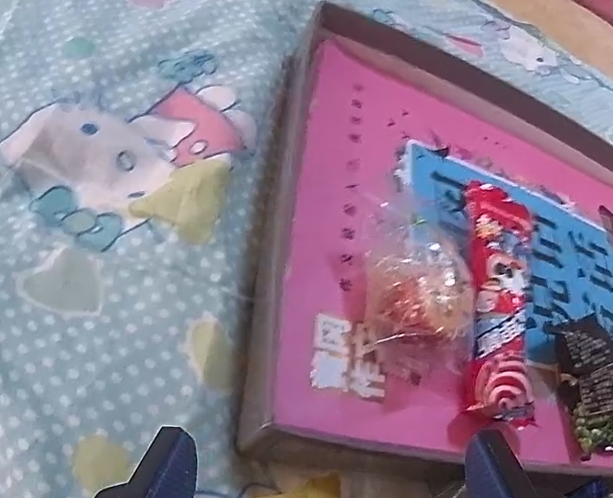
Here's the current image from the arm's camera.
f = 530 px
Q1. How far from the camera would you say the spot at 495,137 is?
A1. It's about 31.6 cm away.

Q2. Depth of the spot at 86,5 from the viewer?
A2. Roughly 24.1 cm from the viewpoint.

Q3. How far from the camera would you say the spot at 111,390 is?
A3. The depth is 15.7 cm.

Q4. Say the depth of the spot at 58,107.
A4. The camera is 20.5 cm from the spot at 58,107.

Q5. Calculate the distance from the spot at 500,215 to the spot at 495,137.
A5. approx 10.2 cm

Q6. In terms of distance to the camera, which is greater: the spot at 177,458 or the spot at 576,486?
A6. It would be the spot at 576,486.

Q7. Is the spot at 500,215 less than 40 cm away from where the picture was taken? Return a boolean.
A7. True

